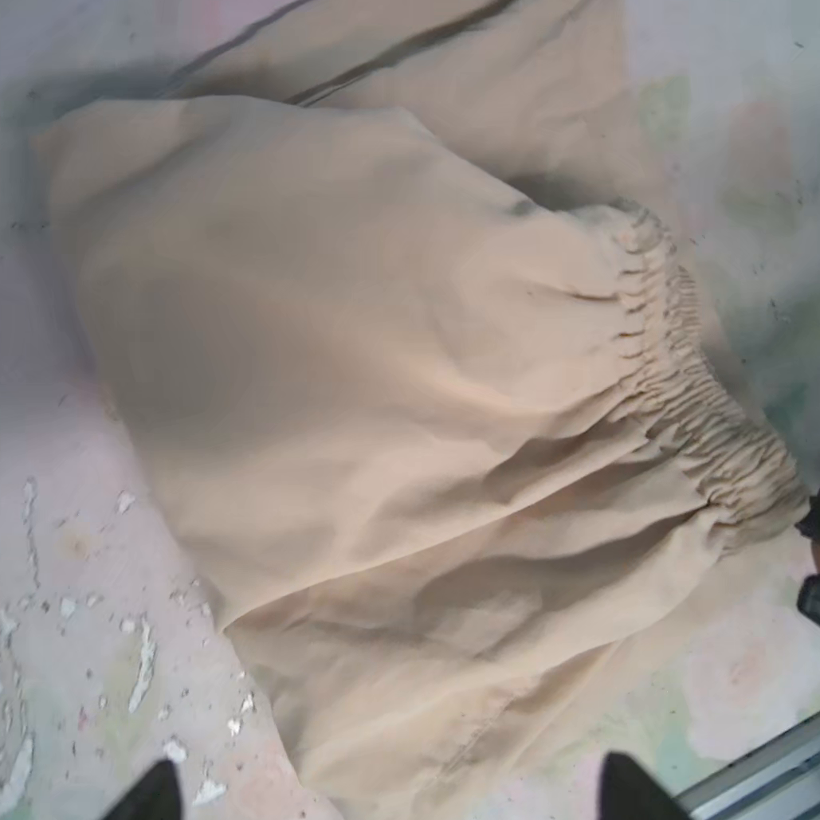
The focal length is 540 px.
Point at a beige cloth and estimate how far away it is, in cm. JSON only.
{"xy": [459, 464], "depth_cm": 21.8}
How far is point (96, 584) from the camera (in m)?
0.231
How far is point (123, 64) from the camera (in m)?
0.216
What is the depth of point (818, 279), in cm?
30.7
